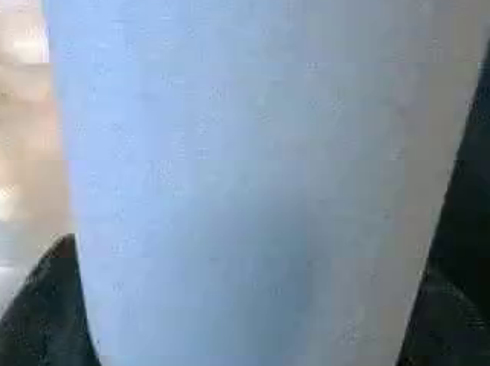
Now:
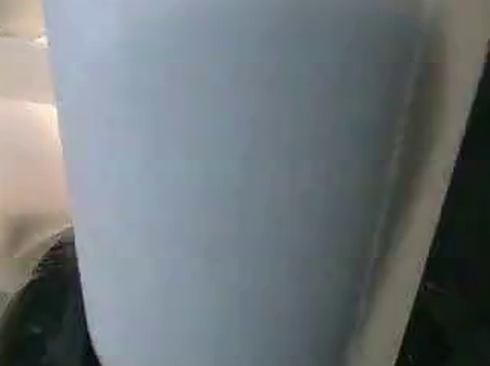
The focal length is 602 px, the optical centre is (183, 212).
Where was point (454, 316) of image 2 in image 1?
on the gripper
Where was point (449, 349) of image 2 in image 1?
on the gripper
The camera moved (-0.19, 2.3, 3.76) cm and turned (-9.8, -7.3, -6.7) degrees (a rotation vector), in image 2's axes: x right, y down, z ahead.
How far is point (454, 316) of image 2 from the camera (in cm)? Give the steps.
In image 1: it moves with the camera, so can't triangulate
Estimated depth ≈ 7.4 cm
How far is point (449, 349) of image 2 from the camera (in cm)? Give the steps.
In image 1: it moves with the camera, so can't triangulate
Estimated depth ≈ 6.9 cm
